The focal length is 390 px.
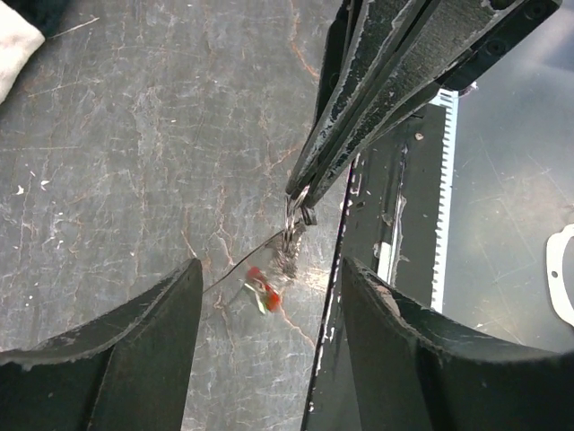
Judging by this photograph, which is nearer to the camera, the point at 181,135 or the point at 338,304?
the point at 338,304

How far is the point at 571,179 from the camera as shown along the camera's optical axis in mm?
533

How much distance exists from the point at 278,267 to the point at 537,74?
0.503 meters

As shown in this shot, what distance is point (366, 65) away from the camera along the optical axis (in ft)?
0.361

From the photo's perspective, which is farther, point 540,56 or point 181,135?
point 540,56

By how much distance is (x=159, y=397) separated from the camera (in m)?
0.094

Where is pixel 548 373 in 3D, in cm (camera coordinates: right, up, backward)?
(2.8, -1.7, -4.3)

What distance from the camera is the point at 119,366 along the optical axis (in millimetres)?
70

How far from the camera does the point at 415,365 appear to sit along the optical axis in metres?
0.073

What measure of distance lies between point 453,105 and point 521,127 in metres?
0.103

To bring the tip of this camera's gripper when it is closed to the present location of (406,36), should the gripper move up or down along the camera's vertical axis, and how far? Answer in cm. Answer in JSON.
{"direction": "up", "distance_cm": 6.8}

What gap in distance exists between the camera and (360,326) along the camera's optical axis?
0.118 metres

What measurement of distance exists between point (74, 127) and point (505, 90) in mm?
585

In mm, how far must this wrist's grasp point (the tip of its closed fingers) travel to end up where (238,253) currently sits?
277

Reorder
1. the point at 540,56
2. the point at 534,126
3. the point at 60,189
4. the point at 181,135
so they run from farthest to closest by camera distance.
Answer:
the point at 540,56, the point at 534,126, the point at 181,135, the point at 60,189

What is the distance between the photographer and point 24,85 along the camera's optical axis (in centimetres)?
44.8

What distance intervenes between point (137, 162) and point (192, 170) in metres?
0.063

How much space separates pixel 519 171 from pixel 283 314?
371 mm

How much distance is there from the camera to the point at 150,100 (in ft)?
1.540

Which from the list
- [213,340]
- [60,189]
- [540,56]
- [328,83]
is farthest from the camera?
[540,56]

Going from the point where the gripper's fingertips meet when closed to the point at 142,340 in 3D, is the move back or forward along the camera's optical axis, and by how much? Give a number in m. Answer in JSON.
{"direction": "back", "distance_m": 0.067}

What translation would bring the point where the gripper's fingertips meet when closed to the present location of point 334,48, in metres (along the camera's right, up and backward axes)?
(0.025, 0.084, -0.003)

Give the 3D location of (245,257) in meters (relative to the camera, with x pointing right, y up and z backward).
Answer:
(-0.046, -0.046, -0.422)

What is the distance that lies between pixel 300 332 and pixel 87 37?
449 millimetres

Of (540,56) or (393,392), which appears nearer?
(393,392)

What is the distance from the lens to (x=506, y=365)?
0.045 metres

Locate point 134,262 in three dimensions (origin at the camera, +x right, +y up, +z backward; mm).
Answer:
(-160, -49, -400)
